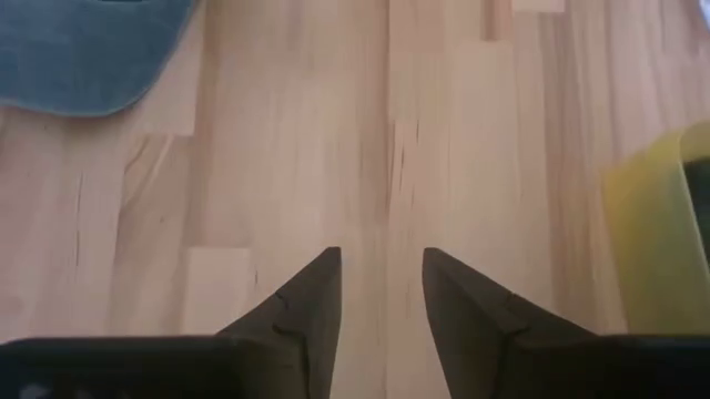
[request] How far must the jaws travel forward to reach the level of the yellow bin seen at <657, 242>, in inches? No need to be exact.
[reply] Close to 3 in.
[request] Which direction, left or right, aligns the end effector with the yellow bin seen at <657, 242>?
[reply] Right.
